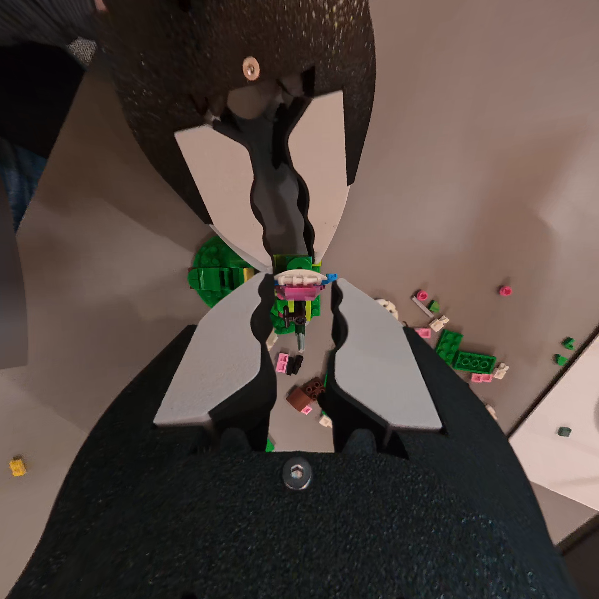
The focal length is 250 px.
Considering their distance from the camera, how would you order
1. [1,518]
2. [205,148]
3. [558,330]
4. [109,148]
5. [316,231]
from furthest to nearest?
[1,518] → [558,330] → [109,148] → [316,231] → [205,148]

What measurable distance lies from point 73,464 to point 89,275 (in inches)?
7.38

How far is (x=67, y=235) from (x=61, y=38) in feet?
0.375

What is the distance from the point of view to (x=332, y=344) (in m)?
0.210

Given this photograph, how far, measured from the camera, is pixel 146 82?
0.277ft

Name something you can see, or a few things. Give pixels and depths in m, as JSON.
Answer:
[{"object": "yellow brick", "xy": [17, 466], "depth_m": 0.230}]

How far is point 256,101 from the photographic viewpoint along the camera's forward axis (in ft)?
0.379

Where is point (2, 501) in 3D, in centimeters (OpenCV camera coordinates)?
(-29.1, 19.8, 24.6)

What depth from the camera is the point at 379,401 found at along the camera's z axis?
6.7 centimetres

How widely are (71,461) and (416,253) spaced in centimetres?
35.9

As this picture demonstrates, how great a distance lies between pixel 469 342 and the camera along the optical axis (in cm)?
21.0

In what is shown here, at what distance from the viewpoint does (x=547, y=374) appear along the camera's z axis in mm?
218

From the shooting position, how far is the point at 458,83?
0.539ft

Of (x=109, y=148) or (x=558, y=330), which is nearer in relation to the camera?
(x=109, y=148)

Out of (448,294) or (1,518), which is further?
(1,518)

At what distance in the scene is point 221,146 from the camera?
0.338 feet

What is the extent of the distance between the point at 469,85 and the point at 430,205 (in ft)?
0.248

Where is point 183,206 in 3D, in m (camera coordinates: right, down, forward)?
(-0.084, -0.067, 0.182)
